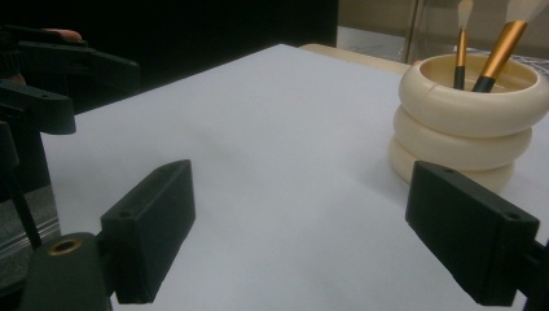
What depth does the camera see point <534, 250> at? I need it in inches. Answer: 2.5in
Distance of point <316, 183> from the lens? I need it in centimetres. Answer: 28.6cm
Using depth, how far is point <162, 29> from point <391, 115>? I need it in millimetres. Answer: 642mm
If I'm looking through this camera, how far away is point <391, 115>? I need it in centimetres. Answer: 37.6cm
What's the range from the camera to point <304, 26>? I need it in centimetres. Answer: 119.1cm
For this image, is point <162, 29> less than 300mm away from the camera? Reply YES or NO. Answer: NO
